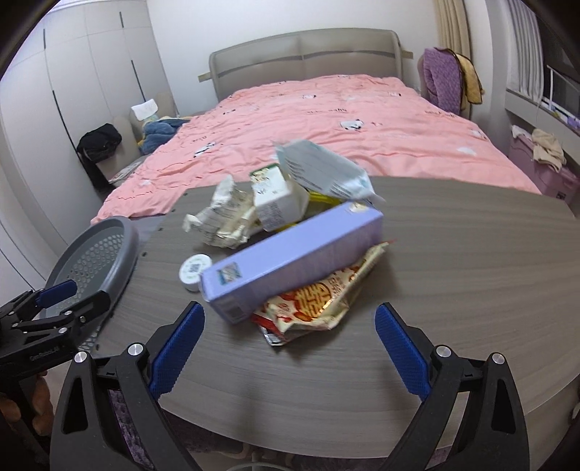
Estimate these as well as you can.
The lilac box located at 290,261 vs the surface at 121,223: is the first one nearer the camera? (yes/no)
Yes.
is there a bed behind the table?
yes, there's a bed behind it.
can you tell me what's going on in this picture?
a gripper with blue-tipped fingers is reaching toward a pile of boxes and wrappers on a table, with a bed in the background.
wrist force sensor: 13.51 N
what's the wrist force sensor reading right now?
13.51 N
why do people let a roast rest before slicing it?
resting helps the meat hold on to its juices when you cut it.
